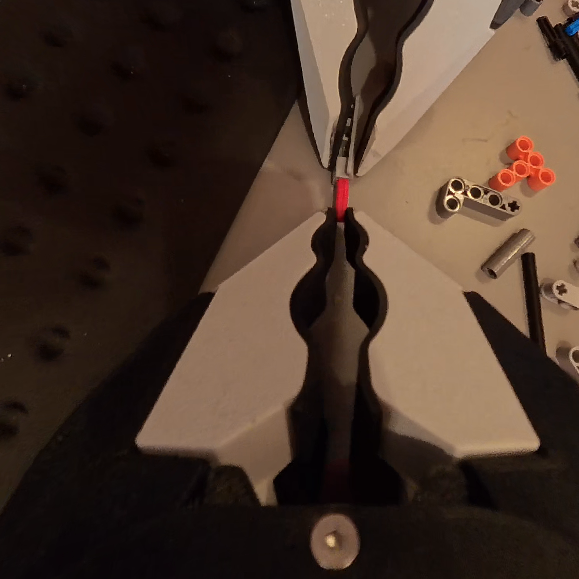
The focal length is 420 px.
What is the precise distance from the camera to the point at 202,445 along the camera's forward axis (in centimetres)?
6.8

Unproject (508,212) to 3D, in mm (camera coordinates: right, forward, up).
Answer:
(86, 152, 30)

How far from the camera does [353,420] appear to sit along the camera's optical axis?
0.488 feet

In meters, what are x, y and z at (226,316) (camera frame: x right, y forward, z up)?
(-0.012, 0.091, -0.005)

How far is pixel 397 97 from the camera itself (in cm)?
12.7

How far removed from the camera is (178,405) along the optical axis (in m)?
0.074

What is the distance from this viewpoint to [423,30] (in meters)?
0.113

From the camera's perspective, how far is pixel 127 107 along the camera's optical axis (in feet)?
0.452

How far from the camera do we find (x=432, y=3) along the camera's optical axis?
0.356ft

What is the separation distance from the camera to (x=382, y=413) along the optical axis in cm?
7.1

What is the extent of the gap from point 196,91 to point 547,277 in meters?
0.150

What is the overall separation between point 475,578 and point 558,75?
0.205 metres

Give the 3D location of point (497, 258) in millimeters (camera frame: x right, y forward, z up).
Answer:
(81, 152, 13)

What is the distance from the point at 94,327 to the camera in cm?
13.0
